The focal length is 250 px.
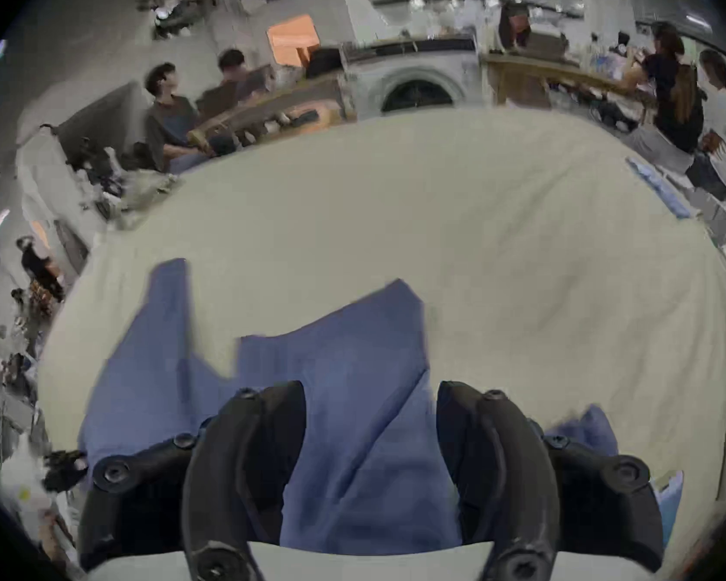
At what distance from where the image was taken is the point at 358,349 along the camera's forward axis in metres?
0.183

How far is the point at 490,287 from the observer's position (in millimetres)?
194

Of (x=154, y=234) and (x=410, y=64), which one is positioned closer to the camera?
(x=154, y=234)

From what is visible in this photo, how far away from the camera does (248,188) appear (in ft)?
1.486

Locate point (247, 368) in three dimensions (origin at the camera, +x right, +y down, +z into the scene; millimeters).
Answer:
(-102, 69, 196)

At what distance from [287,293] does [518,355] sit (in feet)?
0.701

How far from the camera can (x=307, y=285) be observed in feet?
0.794

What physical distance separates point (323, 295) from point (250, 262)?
12.7 centimetres

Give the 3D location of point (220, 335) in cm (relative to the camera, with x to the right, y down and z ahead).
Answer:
(-14.9, 4.8, 22.8)

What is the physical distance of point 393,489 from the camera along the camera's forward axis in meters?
0.122

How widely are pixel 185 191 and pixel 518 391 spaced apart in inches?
35.47

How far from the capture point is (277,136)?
4.392 ft

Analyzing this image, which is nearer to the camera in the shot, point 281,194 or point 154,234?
point 281,194

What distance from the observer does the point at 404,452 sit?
0.134m

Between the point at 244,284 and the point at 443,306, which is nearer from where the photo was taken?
the point at 443,306

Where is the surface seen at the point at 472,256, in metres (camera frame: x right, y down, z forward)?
(0.104, -0.031, 0.218)

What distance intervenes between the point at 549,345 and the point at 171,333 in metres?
0.385

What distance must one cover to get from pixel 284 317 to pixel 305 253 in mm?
84

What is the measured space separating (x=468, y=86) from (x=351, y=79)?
0.512 m

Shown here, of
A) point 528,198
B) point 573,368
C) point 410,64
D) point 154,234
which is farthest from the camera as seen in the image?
point 410,64

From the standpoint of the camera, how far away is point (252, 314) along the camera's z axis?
0.770 ft

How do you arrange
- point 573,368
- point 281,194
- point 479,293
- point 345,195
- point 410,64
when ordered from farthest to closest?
point 410,64 > point 281,194 > point 345,195 > point 479,293 > point 573,368

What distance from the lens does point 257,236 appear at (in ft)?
1.054
